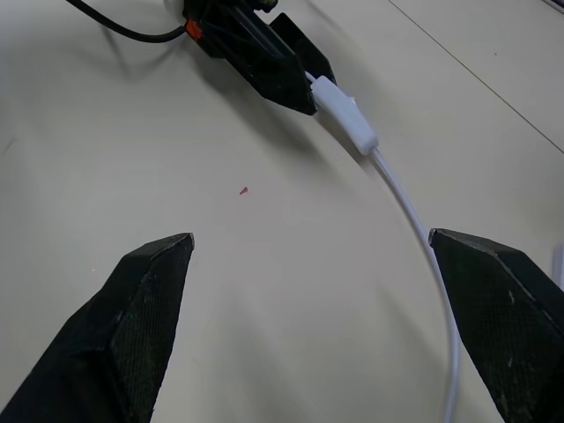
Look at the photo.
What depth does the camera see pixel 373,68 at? ~28.9 centimetres
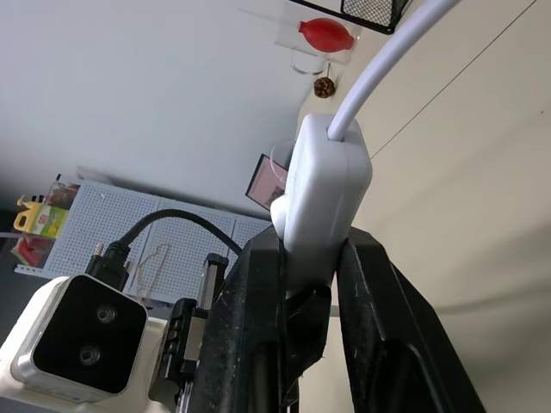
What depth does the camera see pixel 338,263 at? ~8.3 centimetres
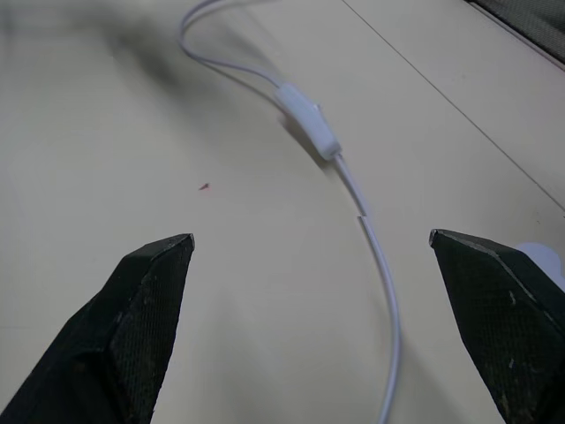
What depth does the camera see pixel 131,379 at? ~6.3 centimetres
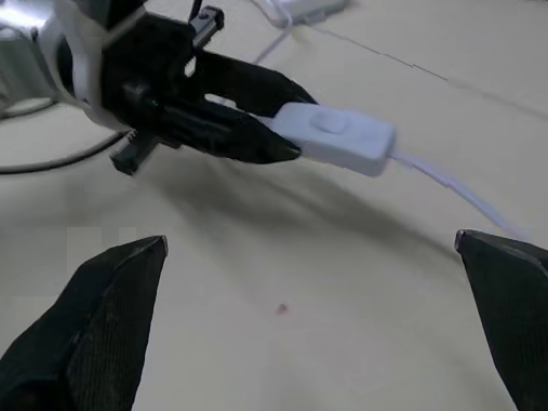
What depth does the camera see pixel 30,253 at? ~28.2 centimetres
